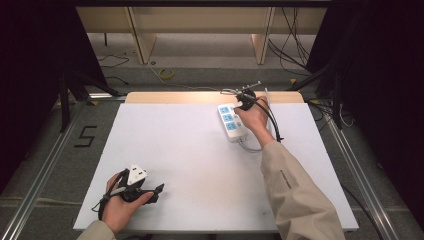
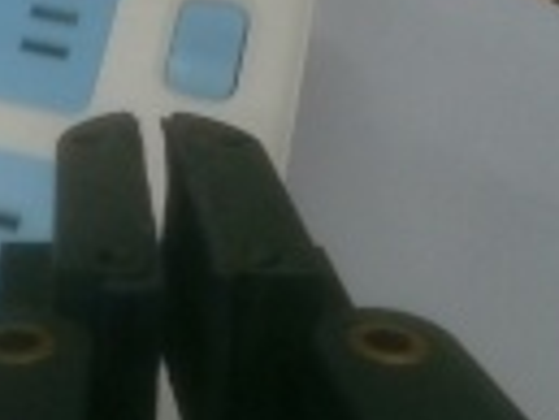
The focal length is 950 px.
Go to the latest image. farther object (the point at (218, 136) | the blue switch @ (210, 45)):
The blue switch @ (210, 45).
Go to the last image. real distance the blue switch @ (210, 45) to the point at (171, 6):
1.0 cm.
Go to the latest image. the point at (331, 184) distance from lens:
18.0 cm.
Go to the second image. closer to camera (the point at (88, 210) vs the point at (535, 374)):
The point at (88, 210).
